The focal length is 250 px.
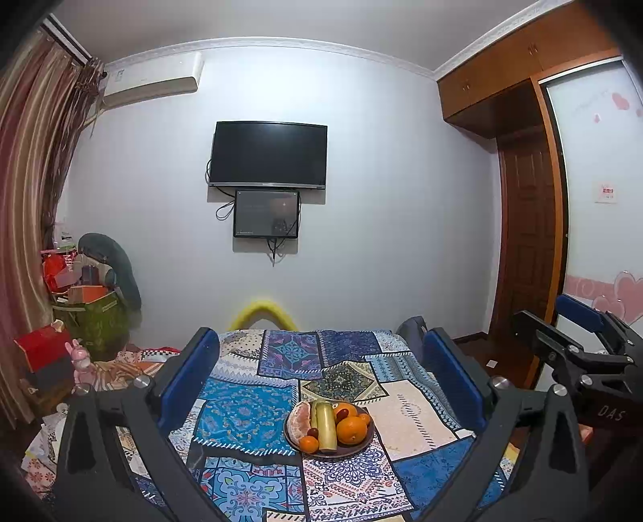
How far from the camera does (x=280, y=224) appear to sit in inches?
57.39

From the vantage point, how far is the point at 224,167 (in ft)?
4.435

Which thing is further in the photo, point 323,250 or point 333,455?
point 323,250

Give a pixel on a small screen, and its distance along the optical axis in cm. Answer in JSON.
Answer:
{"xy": [267, 214], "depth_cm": 143.3}

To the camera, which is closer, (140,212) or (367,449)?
(367,449)

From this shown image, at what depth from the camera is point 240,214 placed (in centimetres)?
139.9

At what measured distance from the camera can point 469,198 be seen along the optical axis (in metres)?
1.855

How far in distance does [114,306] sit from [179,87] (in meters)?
1.559

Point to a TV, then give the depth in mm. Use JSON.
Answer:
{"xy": [269, 154], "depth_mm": 1405}

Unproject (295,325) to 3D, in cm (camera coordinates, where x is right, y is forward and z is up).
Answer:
(-18.4, 162.5, -45.1)

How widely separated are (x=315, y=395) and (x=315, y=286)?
105.3 centimetres

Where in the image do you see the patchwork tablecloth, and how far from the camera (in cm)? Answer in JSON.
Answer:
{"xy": [249, 417], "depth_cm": 45.9}

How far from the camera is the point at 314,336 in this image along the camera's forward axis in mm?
906

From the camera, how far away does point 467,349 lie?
1900 mm

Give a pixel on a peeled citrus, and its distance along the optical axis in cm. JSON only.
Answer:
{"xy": [300, 419], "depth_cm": 42.2}

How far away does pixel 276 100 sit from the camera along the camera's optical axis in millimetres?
1433

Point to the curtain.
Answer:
(32, 192)

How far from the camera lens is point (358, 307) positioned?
1.714 metres

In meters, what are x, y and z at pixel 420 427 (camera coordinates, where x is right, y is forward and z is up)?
(0.226, 0.439, -0.387)

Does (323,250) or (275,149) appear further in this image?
(323,250)

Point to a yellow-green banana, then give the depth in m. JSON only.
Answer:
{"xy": [326, 425], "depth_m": 0.404}

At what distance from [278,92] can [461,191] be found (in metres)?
1.653

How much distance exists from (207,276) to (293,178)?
82.4 cm
